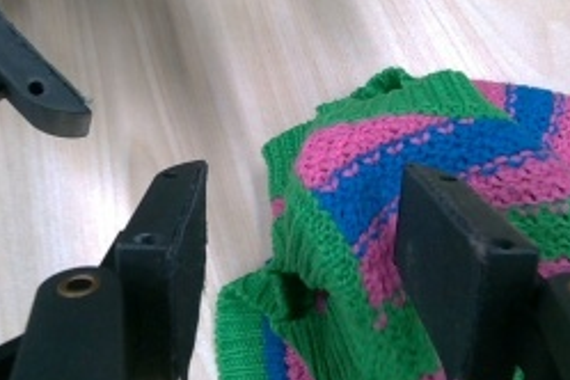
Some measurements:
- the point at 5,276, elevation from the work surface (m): 0.000
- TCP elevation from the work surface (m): 0.075
